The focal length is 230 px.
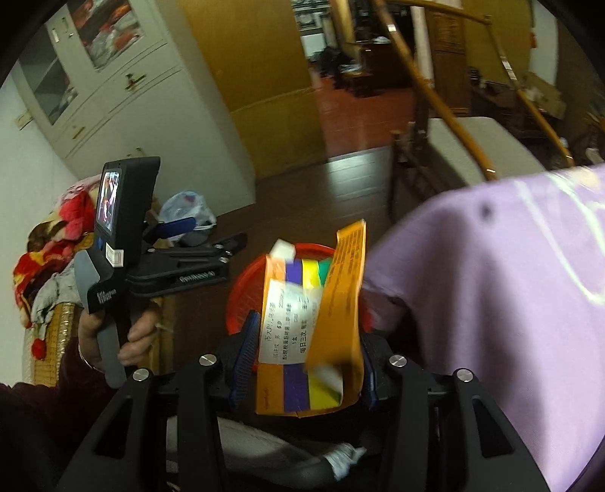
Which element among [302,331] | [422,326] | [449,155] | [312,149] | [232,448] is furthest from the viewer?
[312,149]

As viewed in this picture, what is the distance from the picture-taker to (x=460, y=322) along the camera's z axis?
11.0 centimetres

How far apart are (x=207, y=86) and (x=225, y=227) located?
2.519 feet

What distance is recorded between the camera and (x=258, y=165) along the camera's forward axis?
4.790 ft

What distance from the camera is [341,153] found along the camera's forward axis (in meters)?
1.600

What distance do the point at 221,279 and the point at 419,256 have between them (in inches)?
5.99

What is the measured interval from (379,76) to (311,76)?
195.2 centimetres

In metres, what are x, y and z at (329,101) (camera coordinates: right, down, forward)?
(0.292, -1.804, 2.236)

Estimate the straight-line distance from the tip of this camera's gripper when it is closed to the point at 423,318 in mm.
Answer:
98

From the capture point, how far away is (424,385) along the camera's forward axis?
0.059m

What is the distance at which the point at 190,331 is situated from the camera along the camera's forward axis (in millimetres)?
938

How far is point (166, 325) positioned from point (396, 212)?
1.234 meters

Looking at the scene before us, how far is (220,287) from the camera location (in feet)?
3.367

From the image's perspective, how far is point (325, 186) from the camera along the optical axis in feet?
4.264

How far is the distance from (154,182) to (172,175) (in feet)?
3.517

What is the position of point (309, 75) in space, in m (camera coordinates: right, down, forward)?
(0.032, -1.041, 1.028)

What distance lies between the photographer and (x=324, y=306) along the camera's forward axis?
4.52 inches

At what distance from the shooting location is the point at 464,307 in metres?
0.109

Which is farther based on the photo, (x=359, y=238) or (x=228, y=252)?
(x=228, y=252)

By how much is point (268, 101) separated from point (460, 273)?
139.2 centimetres

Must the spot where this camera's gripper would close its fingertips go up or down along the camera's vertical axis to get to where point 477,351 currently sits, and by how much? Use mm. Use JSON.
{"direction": "down", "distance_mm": 19}

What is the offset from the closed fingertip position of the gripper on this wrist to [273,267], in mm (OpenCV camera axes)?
(-20, -30, 15)

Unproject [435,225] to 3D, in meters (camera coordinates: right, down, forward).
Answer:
(0.088, -0.022, 0.137)

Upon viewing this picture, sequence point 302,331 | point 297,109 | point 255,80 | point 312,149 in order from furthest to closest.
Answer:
1. point 312,149
2. point 297,109
3. point 255,80
4. point 302,331

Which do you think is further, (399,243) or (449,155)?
(449,155)

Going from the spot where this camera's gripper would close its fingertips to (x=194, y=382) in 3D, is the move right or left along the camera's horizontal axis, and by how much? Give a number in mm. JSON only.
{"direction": "left", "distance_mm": 37}

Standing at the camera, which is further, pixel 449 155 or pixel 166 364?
pixel 166 364
